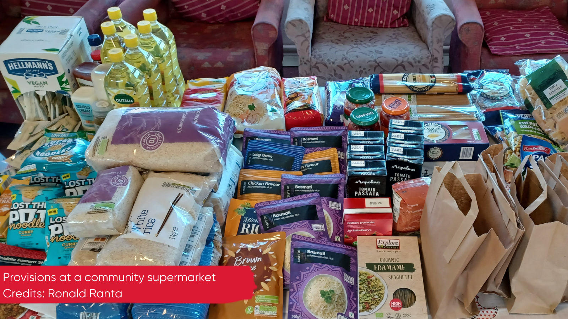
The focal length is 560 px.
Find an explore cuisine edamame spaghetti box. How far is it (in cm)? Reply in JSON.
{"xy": [390, 278], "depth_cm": 110.4}
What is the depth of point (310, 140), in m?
1.474
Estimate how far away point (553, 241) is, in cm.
95.9
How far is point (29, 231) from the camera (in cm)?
121.1
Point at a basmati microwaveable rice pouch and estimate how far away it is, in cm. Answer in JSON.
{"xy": [293, 221], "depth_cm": 124.1}
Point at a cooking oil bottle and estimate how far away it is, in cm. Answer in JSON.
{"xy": [163, 62], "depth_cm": 156.5}
